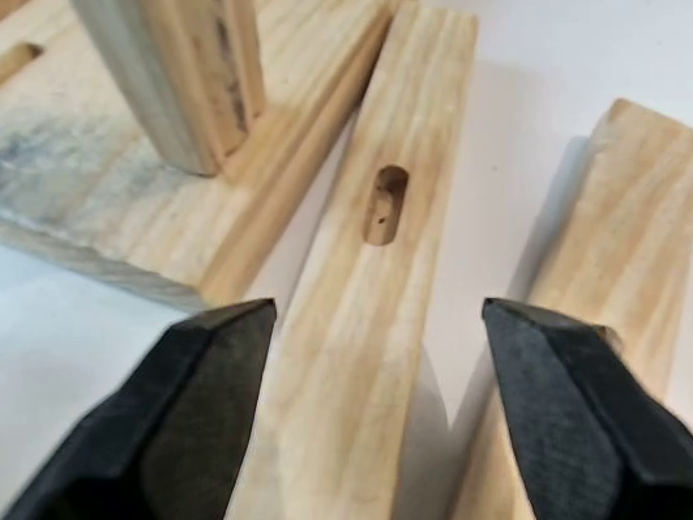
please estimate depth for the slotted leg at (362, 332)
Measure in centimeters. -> Approx. 10.7 centimeters
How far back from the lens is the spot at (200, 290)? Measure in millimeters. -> Approx. 109 millimeters
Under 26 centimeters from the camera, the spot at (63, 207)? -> Yes
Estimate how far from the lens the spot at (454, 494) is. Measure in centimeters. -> Approx. 9.8 centimeters
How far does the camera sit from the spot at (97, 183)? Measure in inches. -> Approx. 4.8 inches
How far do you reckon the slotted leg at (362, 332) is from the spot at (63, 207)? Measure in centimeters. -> Approx. 9.1 centimeters
